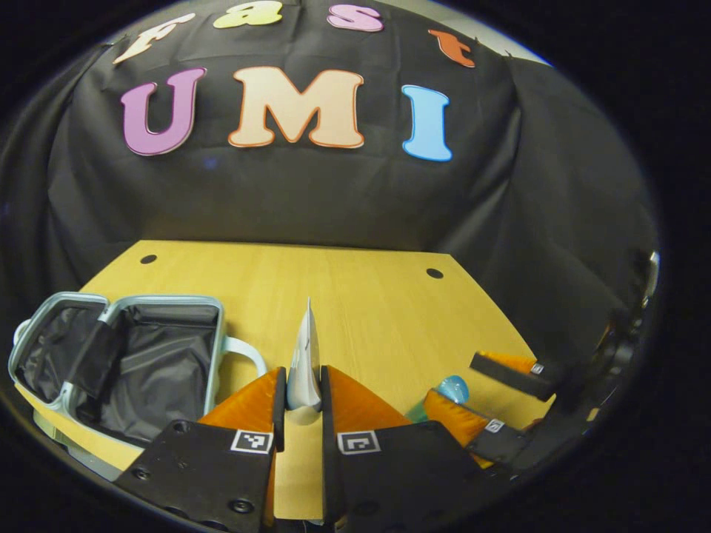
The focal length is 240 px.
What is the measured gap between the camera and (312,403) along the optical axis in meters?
0.09

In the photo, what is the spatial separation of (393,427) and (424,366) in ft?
1.16

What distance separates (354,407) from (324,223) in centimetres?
65.2

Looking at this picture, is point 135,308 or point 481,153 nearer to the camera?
point 135,308

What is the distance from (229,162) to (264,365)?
1.891ft

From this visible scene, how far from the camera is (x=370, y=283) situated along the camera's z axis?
0.59 meters

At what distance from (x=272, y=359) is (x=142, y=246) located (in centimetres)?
67.6

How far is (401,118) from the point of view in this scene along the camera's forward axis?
53.8 centimetres

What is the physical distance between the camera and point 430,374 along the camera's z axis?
36.2cm

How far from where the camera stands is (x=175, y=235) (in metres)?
0.61

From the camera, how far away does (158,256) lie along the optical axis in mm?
532

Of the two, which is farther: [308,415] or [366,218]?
[366,218]

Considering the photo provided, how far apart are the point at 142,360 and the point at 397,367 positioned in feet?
1.43

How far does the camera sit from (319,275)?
588 millimetres

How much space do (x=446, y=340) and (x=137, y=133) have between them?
102.4cm

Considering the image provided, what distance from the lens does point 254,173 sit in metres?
0.56

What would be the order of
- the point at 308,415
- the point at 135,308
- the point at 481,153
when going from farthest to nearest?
the point at 481,153 → the point at 135,308 → the point at 308,415

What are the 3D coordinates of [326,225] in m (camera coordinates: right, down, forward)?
(-0.083, -0.141, 0.702)

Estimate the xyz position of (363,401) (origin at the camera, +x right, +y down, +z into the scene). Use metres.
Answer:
(0.007, 0.073, 0.097)

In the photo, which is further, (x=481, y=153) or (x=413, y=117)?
(x=481, y=153)

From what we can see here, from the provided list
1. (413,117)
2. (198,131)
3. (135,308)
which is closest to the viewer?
(135,308)

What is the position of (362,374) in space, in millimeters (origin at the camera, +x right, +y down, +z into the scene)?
(19, 196, 345)

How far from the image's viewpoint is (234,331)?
372 millimetres
